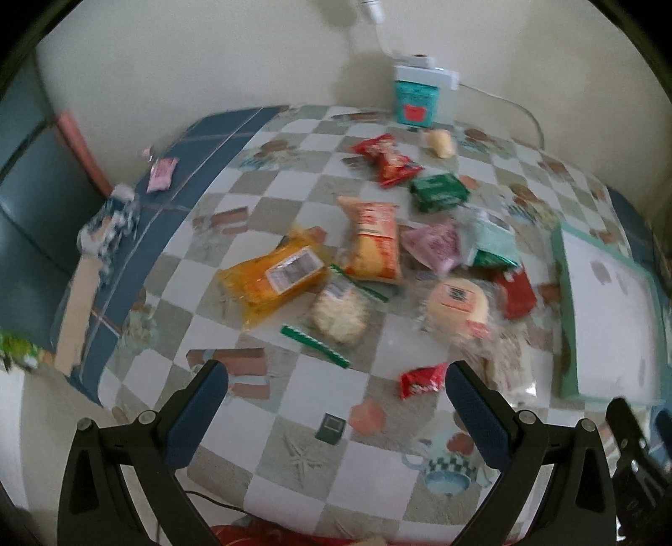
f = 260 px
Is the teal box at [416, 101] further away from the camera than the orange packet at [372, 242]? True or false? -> True
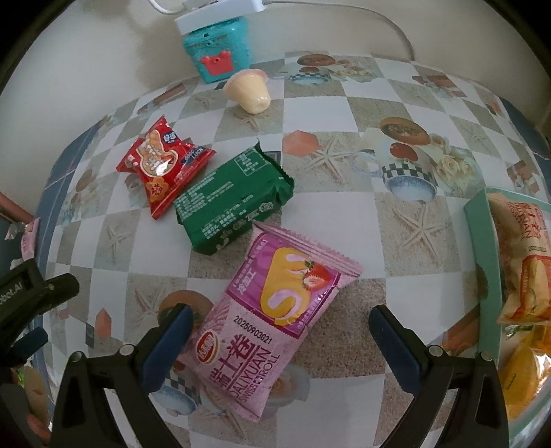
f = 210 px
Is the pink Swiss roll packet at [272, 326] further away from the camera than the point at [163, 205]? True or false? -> False
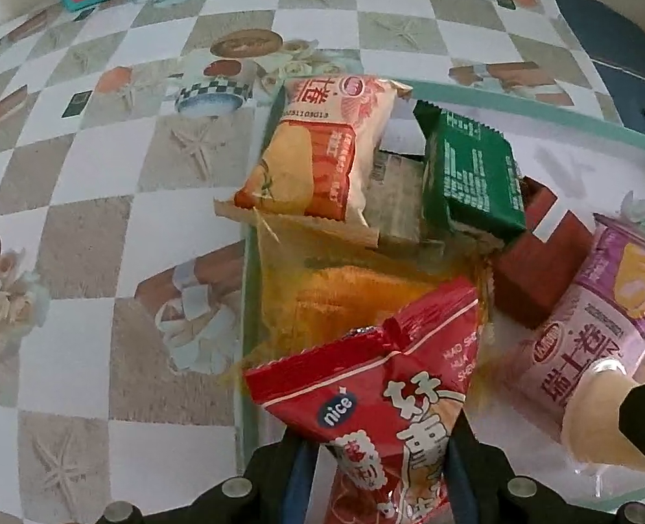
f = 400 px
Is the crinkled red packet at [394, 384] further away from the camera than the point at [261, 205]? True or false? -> False
